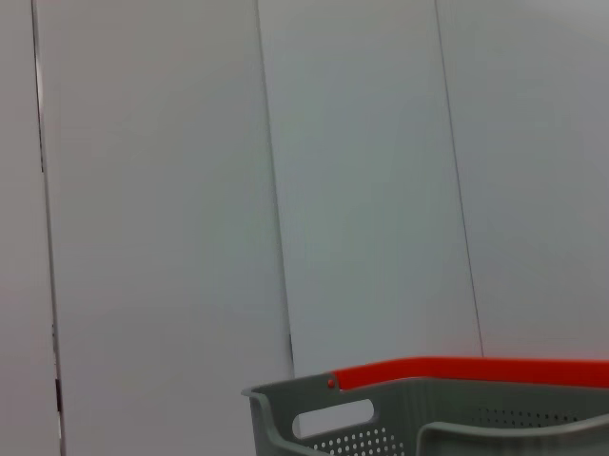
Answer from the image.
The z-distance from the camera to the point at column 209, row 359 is 90 centimeters.
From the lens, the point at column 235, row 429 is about 91 centimeters away.
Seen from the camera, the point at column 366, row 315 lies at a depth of 82 centimeters.
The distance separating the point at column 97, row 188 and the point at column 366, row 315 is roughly 44 centimeters.
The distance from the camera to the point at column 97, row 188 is 86 centimeters.
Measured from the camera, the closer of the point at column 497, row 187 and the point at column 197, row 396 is the point at column 497, row 187.
